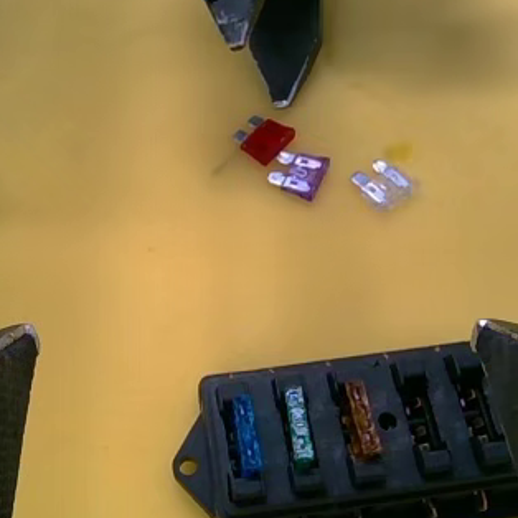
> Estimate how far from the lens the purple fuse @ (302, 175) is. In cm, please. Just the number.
23.2
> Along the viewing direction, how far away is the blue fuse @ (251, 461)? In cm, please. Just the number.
15.9
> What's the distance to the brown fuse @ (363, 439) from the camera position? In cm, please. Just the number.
16.0
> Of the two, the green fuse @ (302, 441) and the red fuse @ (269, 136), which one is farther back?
red fuse
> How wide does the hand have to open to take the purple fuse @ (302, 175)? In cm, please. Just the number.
1.8
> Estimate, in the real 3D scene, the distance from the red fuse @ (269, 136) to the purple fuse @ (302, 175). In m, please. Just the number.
0.022
